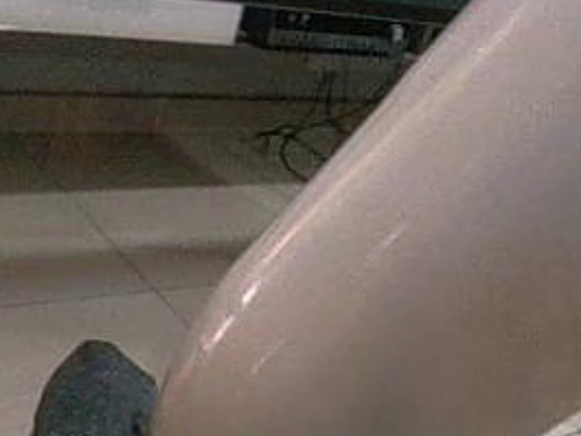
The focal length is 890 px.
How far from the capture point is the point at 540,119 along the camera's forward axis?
0.061 metres

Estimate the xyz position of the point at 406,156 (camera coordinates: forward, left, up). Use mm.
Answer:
(63, -8, 4)

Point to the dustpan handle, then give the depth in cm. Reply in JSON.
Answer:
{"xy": [443, 244], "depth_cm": 6.0}

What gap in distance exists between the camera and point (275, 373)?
6.3 centimetres

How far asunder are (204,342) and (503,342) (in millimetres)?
22

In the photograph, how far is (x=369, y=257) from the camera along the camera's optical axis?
2.42 inches

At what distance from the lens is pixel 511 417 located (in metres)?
0.062

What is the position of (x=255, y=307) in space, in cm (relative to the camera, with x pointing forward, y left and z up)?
(6.5, 0.3, -0.7)

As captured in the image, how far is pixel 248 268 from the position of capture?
0.069 metres

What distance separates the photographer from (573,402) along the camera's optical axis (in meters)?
0.063

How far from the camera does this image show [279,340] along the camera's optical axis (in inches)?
2.48

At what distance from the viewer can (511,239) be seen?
2.34 inches
